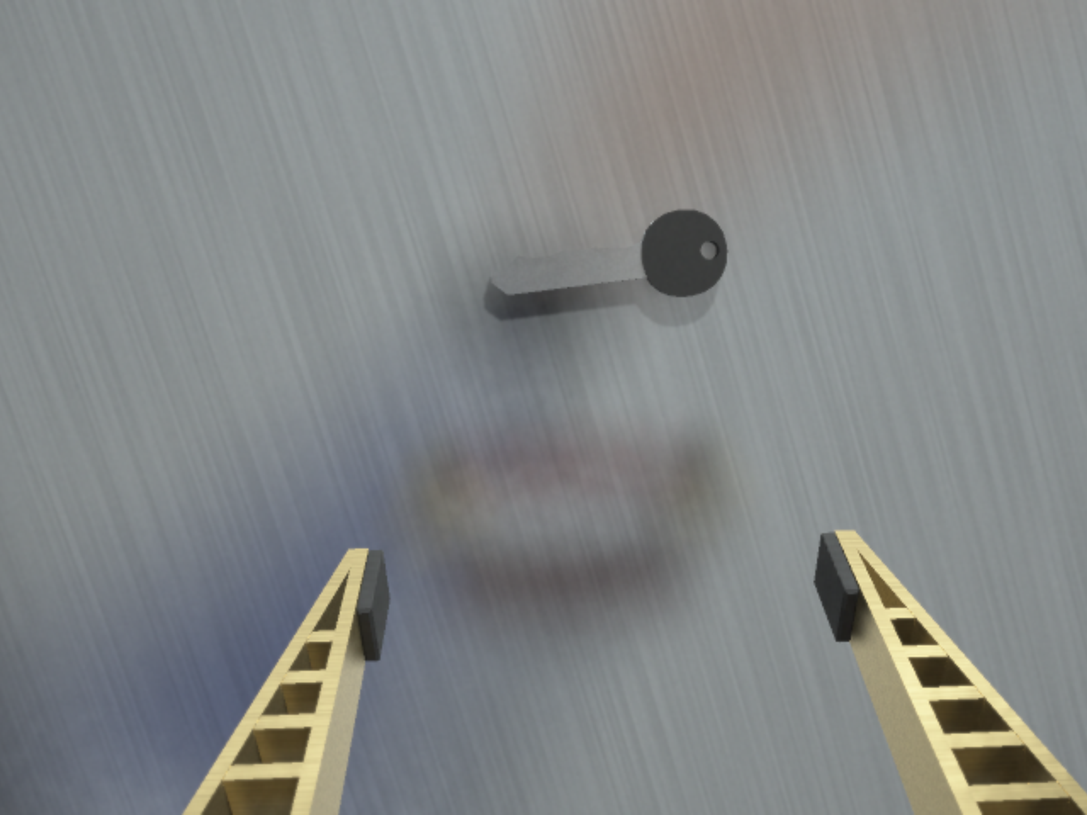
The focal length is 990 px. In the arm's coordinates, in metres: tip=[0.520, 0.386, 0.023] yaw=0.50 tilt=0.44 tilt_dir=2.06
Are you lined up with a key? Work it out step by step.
Key: at (647, 258)
Spot straight below the gripper: (583, 493)
Offset right in the image ≈ 0.015 m
Offset up in the image ≈ 0.051 m
Image right, in the arm's axes = (cos(yaw), sin(yaw)) = (cos(0.50), sin(0.50)) = (0.878, 0.479)
Image up, in the arm's axes = (-sin(yaw), cos(yaw)) = (-0.479, 0.878)
Move = offset right × image right + offset up × image up = 0.015 × (0.878, 0.479) + 0.051 × (-0.479, 0.878) = (-0.011, 0.052) m
Goal = tip + move = (0.520, 0.386) + (-0.011, 0.052) = (0.509, 0.438) m
Length of the move = √((-0.011)² + 0.052²) = 0.053 m
Lined up (within 0.02 m)? 0.053 ≥ 0.02, so no
